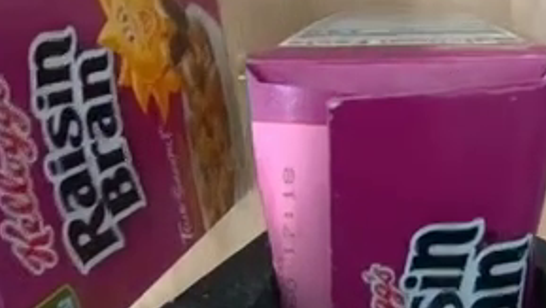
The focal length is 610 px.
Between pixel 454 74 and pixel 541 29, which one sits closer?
pixel 454 74

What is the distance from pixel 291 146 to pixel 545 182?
0.033m

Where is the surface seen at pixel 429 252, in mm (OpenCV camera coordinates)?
(20, 13, 77)

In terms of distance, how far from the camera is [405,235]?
7.7 cm

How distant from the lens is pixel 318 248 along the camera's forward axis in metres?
0.080

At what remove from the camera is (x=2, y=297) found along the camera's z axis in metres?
0.105

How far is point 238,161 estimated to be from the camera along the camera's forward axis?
21.4 cm

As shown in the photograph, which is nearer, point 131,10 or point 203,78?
point 131,10

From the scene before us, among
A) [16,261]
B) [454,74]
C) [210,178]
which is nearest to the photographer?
[454,74]

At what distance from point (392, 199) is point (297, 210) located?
12 mm

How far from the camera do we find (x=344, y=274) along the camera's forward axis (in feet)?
0.261

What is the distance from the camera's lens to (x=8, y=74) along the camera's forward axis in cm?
11.0

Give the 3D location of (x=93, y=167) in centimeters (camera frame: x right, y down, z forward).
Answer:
(-3.6, 0.3, 13.1)

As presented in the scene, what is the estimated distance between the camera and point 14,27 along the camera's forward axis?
0.112 metres

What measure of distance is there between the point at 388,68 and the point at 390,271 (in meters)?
0.026

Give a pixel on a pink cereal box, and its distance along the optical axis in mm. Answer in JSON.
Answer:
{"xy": [412, 271], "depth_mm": 78}

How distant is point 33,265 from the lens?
112 mm
